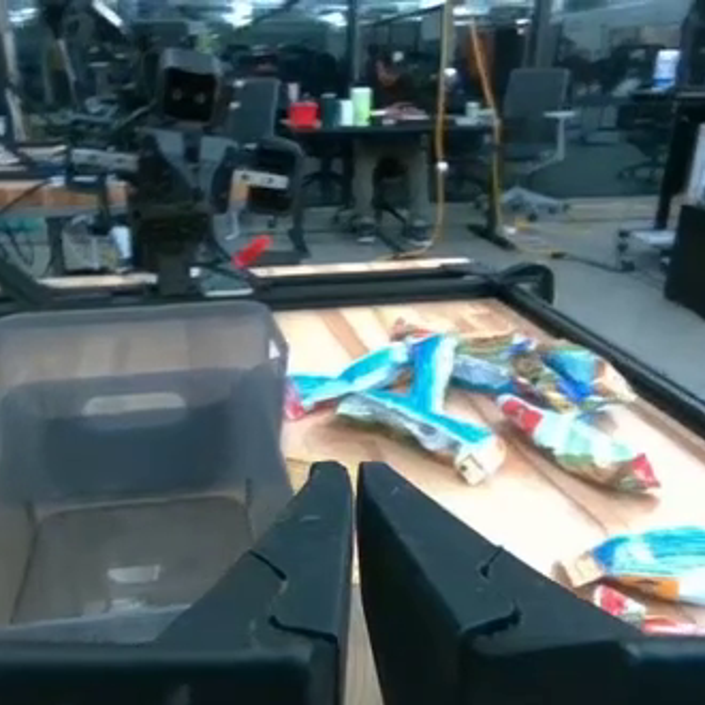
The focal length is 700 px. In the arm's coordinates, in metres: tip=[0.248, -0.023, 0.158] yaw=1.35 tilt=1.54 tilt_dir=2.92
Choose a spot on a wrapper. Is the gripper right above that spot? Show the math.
Wrapper: at (594, 456)
Where the gripper would land: below the image
Error right in the image ~ 0.166 m
Error up in the image ~ 0.289 m
Image right, in the arm's axes = (cos(yaw), sin(yaw)) = (cos(1.35), sin(1.35)) = (0.219, 0.976)
Image up, in the arm's axes = (-sin(yaw), cos(yaw)) = (-0.976, 0.219)
Move = error right * image right + error up * image up = 0.166 * (0.219, 0.976) + 0.289 * (-0.976, 0.219) = (-0.246, 0.225) m
New position = tip + move = (0.248, -0.023) + (-0.246, 0.225) = (0.002, 0.202) m
Length of the move = sqrt((-0.246)**2 + 0.225**2) = 0.333 m
Lined up (within 0.02 m)? 0.333 >= 0.02, so no
